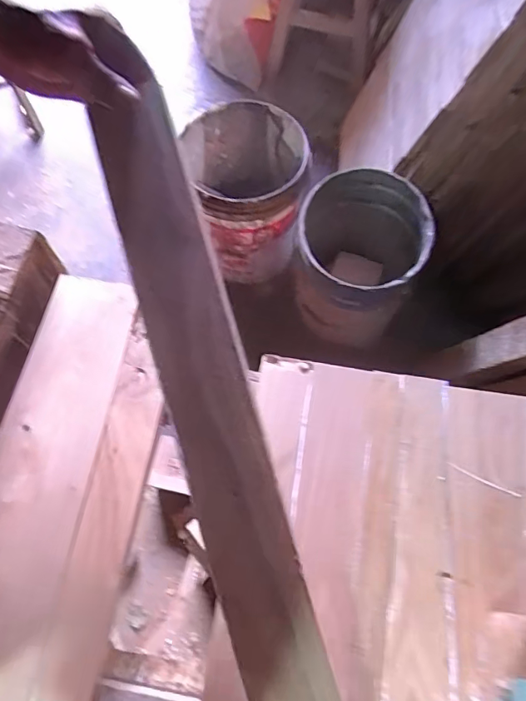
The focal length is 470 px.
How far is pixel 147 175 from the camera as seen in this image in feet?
1.330

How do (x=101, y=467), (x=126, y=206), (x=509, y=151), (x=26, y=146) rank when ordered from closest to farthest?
(x=126, y=206)
(x=101, y=467)
(x=509, y=151)
(x=26, y=146)

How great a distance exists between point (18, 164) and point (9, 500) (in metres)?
1.531

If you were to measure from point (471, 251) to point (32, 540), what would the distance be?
1.130 metres

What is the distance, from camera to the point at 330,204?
4.157 feet

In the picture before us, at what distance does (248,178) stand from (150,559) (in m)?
1.043

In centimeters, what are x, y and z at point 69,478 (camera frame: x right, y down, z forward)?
(-19.9, 13.1, 48.8)

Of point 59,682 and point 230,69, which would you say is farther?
point 230,69

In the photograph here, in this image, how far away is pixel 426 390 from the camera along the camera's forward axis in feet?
1.733

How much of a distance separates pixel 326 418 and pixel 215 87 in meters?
1.813

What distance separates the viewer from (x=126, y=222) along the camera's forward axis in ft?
1.338

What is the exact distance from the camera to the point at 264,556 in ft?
1.227

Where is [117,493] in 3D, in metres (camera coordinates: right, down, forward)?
(-0.148, 0.146, 0.485)

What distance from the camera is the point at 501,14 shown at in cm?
77.8

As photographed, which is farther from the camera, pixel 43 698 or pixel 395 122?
pixel 395 122

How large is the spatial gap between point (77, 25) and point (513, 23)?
71.2cm

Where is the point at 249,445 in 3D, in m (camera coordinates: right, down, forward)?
(-0.011, 0.077, 0.385)

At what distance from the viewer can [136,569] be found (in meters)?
1.111

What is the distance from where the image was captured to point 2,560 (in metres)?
0.456

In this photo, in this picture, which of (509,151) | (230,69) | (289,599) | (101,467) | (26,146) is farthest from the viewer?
(230,69)

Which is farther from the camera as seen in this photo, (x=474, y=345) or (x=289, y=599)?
(x=474, y=345)

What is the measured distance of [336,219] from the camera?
50.84 inches

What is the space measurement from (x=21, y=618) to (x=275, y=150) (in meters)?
1.173
